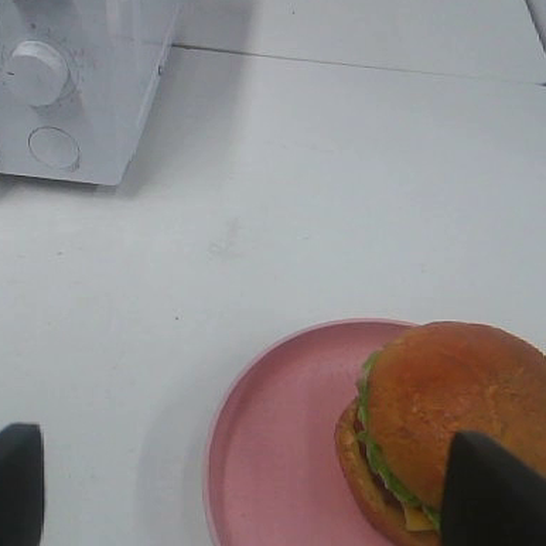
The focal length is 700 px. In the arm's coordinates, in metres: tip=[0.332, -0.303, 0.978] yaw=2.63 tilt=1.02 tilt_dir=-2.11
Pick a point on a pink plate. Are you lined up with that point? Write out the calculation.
Pink plate: pixel (273, 524)
Going straight down, the gripper lands: below the image
Error right in the image ≈ 0.029 m
Error up in the image ≈ 0.078 m
Image right, in the arm's axes = (cos(yaw), sin(yaw)) = (cos(2.63), sin(2.63)) = (-0.872, 0.490)
Image up, in the arm's axes = (-sin(yaw), cos(yaw)) = (-0.490, -0.872)
Move = error right × image right + error up × image up = 0.029 × (-0.872, 0.490) + 0.078 × (-0.490, -0.872) = (-0.064, -0.054) m
New position = tip + move = (0.332, -0.303) + (-0.064, -0.054) = (0.268, -0.357) m
Distance to move = √((-0.064)² + (-0.054)²) = 0.084 m
Lined up (within 0.02 m)? 0.084 ≥ 0.02, so no
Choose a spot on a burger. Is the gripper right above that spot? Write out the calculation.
Burger: pixel (457, 406)
Going straight down, the gripper lands: below the image
Error right in the image ≈ 0.103 m
Error up in the image ≈ 0.102 m
Image right, in the arm's axes = (cos(yaw), sin(yaw)) = (cos(2.63), sin(2.63)) = (-0.872, 0.490)
Image up, in the arm's axes = (-sin(yaw), cos(yaw)) = (-0.490, -0.872)
Move = error right × image right + error up × image up = 0.103 × (-0.872, 0.490) + 0.102 × (-0.490, -0.872) = (-0.140, -0.038) m
New position = tip + move = (0.332, -0.303) + (-0.140, -0.038) = (0.192, -0.341) m
Distance to move = √((-0.140)² + (-0.038)²) = 0.145 m
Lined up (within 0.02 m)? 0.145 ≥ 0.02, so no
